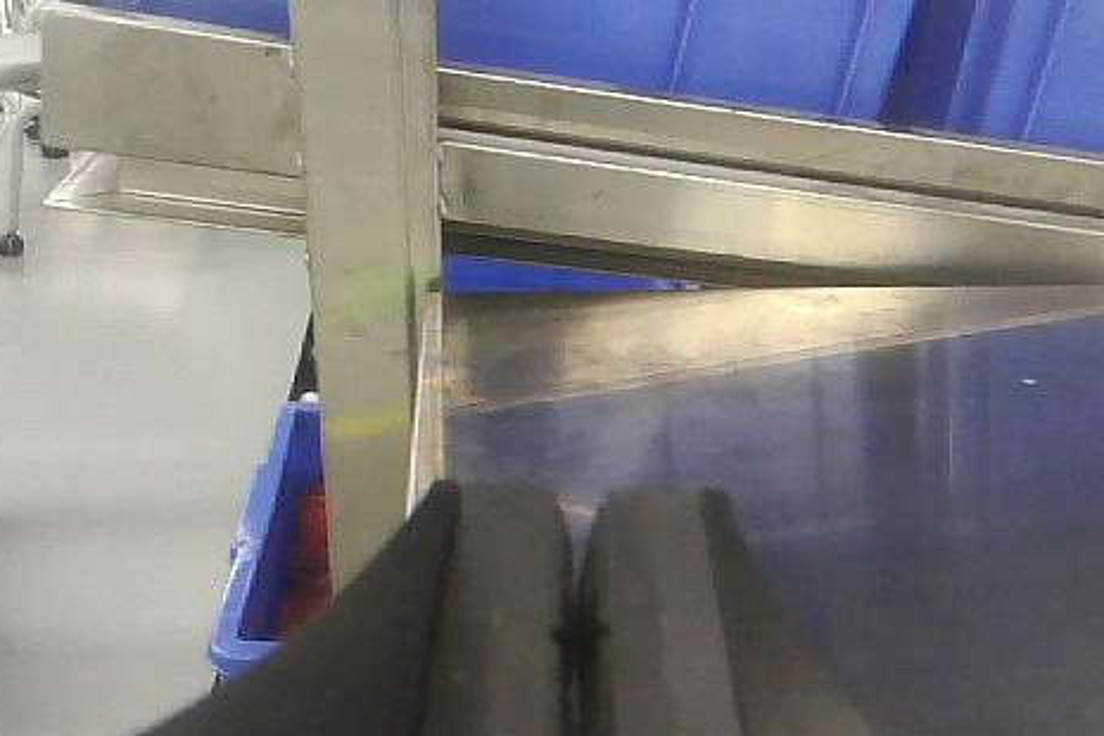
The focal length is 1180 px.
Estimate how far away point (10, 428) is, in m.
1.945
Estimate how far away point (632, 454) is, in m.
0.425
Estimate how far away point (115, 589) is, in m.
1.565
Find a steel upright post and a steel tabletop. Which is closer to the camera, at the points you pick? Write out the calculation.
Steel upright post: at (364, 129), depth ~ 56.1 cm
Steel tabletop: at (953, 559), depth ~ 36.7 cm
Compare the depths: 36.7 < 56.1
Answer: steel tabletop
